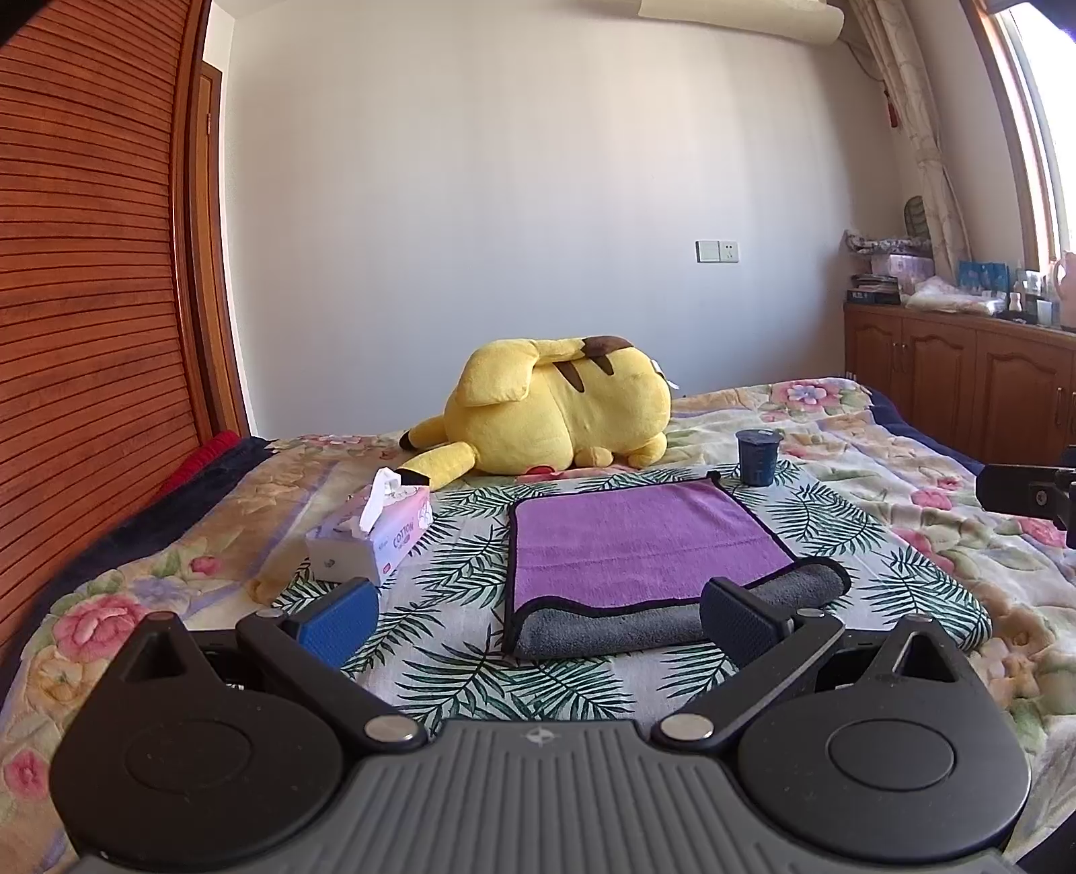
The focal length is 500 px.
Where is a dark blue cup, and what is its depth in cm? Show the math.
Pixel: (758, 458)
Endpoints: (759, 429), (759, 487)
Apparent size = 487 − 429 = 58 px
Real size ≈ 7.8 cm
Distance from the camera = focal length × real size ÷ apparent size = 500 × 7.8 ÷ 58 = 67.2 cm
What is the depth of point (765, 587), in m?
0.391
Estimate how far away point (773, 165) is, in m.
1.564
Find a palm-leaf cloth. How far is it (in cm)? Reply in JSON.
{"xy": [458, 538], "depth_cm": 57.6}
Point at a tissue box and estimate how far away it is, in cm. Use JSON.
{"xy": [370, 538], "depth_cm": 46.6}
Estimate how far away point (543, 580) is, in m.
0.467
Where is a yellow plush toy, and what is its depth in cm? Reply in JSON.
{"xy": [559, 411], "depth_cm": 81.0}
